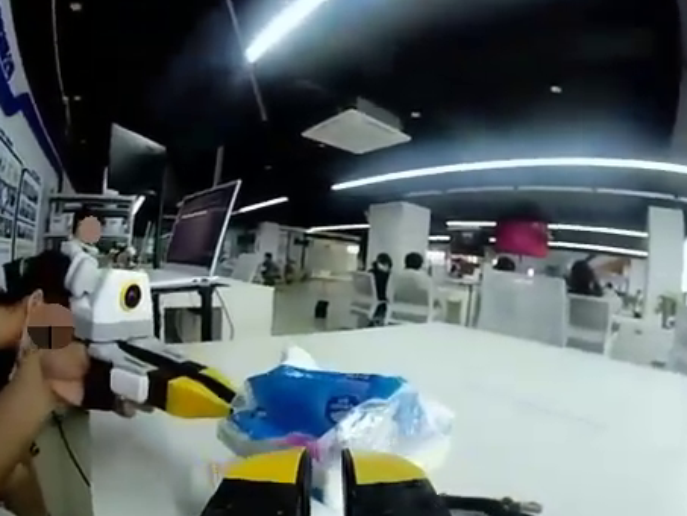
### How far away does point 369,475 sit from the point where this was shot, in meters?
Somewhere near 0.077 meters.

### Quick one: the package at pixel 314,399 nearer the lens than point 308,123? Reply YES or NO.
YES

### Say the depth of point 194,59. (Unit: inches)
Maybe 93.2 inches.

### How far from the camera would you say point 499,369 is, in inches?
25.0 inches from the camera.

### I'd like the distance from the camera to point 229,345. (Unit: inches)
26.8 inches or so.

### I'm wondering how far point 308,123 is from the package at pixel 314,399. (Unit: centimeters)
My estimate is 389.6 centimeters.

